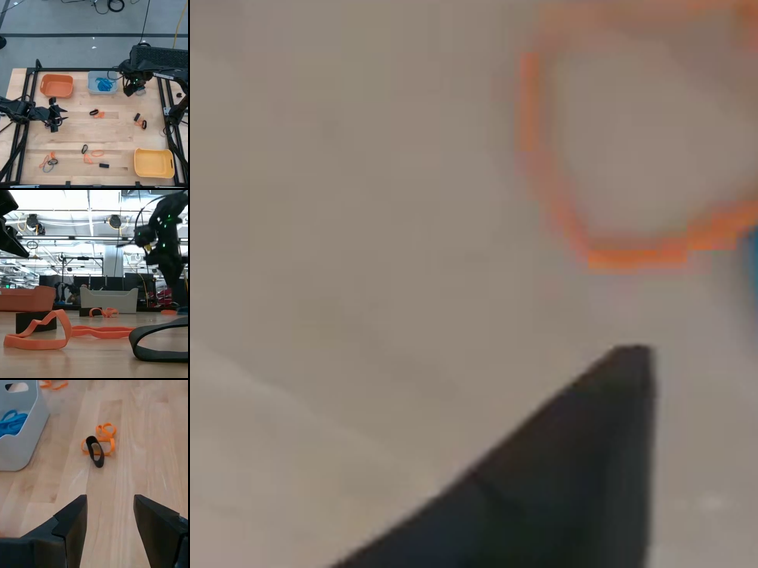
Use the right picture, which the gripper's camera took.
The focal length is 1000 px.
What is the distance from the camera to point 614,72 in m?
0.18

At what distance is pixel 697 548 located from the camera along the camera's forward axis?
216 millimetres

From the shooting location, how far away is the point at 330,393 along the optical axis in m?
0.20

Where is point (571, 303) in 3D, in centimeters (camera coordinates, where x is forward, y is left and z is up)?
(19.6, -1.9, -0.4)

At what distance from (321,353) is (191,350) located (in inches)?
0.91

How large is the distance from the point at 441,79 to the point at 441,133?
0.01m

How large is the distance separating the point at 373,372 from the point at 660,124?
7.3cm

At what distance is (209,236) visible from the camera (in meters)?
0.19

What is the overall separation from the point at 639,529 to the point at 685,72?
110 mm

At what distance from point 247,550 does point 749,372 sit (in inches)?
4.22

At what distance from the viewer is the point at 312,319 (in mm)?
199

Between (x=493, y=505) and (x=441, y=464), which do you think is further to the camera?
(x=441, y=464)

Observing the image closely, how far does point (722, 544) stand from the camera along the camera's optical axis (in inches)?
8.47

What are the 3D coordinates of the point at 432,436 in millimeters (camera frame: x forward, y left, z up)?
(208, 7, -30)

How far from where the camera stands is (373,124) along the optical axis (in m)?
0.18

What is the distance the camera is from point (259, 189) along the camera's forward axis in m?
0.19

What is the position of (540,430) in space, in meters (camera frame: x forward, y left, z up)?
(0.084, -0.006, -0.012)

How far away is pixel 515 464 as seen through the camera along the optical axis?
7.8cm
